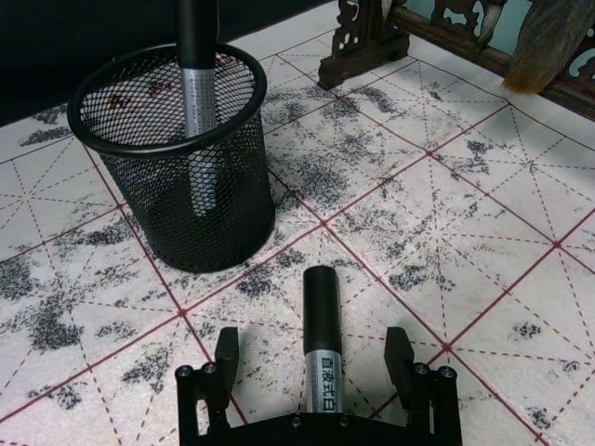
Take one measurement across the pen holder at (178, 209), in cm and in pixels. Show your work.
Actual size ≈ 12.6 cm
Opposite edges: (135, 52), (264, 243)
Apparent size = √((264 − 135)² + (243 − 52)²) = 230 px
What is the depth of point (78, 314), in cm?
20.2
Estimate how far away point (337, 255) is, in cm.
22.1
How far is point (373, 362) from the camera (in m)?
0.182
